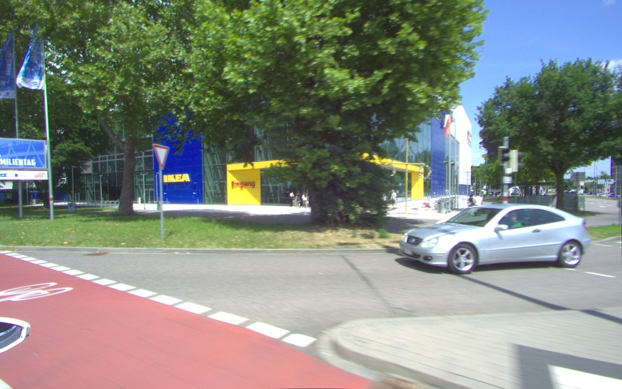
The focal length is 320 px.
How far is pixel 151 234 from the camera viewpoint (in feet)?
36.7

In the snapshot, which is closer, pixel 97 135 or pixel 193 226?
pixel 193 226

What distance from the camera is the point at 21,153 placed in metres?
17.2

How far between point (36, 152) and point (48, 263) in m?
14.1

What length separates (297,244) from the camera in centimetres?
972

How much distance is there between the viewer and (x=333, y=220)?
1299 centimetres

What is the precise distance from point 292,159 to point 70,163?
41.6 metres

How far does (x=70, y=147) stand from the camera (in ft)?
141

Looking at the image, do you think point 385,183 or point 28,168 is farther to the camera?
point 28,168

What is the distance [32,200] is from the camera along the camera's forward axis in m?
60.9

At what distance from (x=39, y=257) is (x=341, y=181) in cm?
947

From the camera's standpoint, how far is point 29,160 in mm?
17430

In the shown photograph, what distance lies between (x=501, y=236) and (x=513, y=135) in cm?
2051

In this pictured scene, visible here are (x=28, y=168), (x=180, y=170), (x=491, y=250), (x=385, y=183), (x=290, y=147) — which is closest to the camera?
(x=491, y=250)

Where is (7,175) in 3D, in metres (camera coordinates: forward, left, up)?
(16.94, 16.20, 1.25)

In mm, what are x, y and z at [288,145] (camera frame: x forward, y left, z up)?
(11772, 845, 1962)

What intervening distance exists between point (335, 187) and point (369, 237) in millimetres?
2628

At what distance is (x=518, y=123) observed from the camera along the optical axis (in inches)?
934

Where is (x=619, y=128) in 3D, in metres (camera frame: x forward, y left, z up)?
(21.66, -20.96, 4.68)

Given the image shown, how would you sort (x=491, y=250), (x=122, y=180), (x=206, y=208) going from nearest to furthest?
(x=491, y=250)
(x=122, y=180)
(x=206, y=208)

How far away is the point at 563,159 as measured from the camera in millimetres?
24154

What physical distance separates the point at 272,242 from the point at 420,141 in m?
8.35

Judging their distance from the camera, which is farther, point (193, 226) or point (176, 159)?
point (176, 159)
